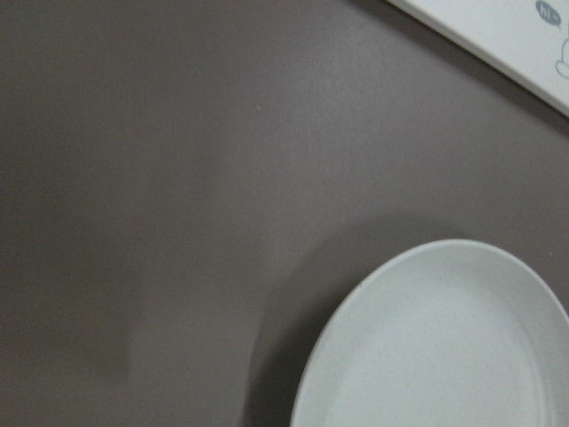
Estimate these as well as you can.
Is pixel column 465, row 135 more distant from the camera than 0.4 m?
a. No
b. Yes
a
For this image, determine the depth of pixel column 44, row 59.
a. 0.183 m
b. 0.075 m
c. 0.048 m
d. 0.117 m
a
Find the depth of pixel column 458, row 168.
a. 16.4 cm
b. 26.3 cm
b
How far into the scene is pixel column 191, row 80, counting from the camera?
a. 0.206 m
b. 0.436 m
a
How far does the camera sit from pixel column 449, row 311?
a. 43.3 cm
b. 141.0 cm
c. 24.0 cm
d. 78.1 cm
c
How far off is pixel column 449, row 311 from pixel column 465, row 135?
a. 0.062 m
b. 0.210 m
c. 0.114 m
c
